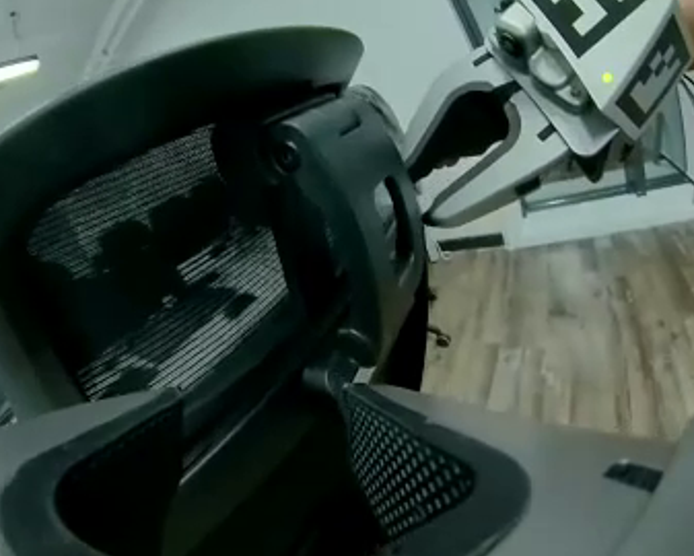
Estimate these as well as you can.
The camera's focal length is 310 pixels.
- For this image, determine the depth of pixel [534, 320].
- 1.440 m
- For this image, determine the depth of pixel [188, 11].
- 1.779 m
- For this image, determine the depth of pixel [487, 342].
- 1.454 m
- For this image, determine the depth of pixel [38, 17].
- 1.298 m
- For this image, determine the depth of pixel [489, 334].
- 1.494 m
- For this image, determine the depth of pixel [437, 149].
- 0.205 m
